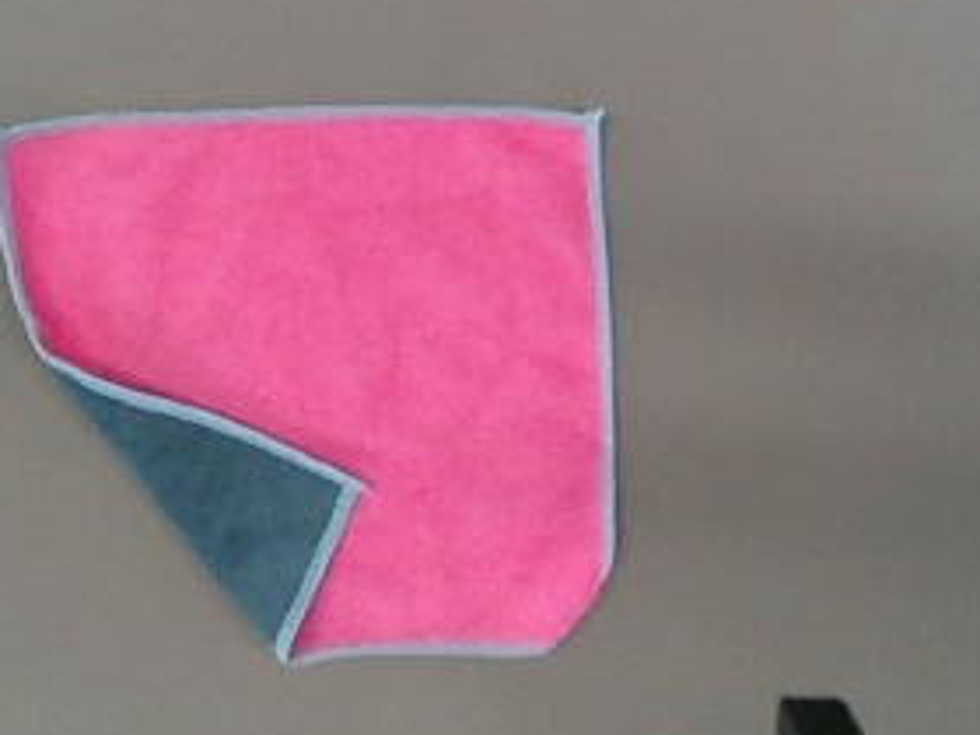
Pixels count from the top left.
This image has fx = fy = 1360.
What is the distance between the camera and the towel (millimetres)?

548

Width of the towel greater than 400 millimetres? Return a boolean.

false

